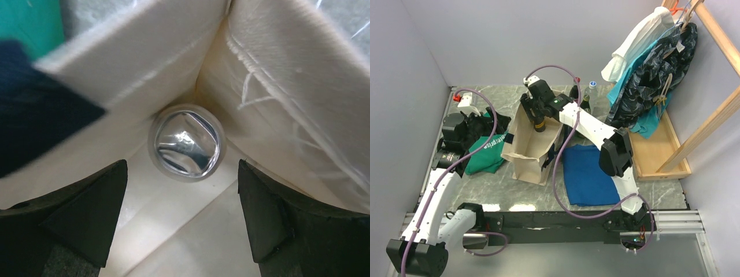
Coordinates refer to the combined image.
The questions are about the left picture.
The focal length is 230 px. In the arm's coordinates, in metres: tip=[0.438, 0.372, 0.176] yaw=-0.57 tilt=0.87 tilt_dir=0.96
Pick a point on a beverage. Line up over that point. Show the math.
Beverage: pixel (185, 142)
Spot straight below the gripper: (181, 163)
Gap right in the image ≈ 0.002 m
Gap up in the image ≈ 0.015 m
Image right, in the arm's axes = (cos(yaw), sin(yaw)) = (cos(-0.57), sin(-0.57)) = (0.842, -0.540)
Image up, in the arm's axes = (-sin(yaw), cos(yaw)) = (0.540, 0.842)
Move = gap right * image right + gap up * image up = 0.002 * (0.842, -0.540) + 0.015 * (0.540, 0.842) = (0.010, 0.012) m
Target = tip + move = (0.438, 0.372) + (0.010, 0.012) = (0.448, 0.384) m
Distance to move = sqrt(0.010^2 + 0.012^2) = 0.016 m
Already lined up (within 0.02 m)? 0.016 < 0.02, so yes
